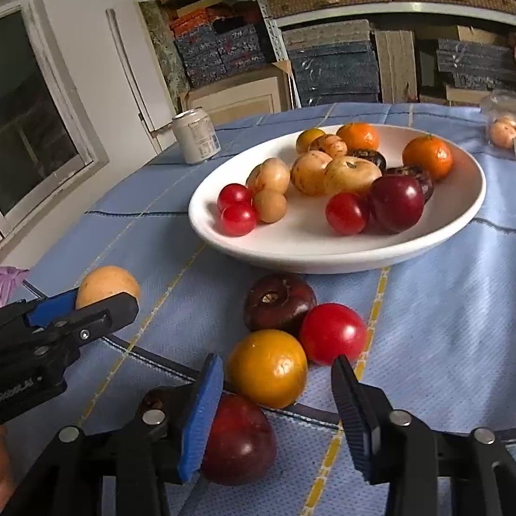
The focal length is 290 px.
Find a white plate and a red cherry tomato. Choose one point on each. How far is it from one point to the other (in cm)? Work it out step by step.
White plate: pixel (299, 243), depth ≈ 21.0 cm
Red cherry tomato: pixel (331, 332), depth ≈ 13.3 cm
Difference in the image plane ≈ 5.4 cm
Depth difference = 21.0 − 13.3 = 7.7 cm
Distance = √(difference in the image plane² + depth difference²) = √(5.4² + 7.7²) = 9.4 cm
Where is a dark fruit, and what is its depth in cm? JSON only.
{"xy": [241, 446], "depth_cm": 10.0}
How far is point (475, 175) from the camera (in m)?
0.178
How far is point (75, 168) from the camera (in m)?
1.073
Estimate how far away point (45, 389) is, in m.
0.083
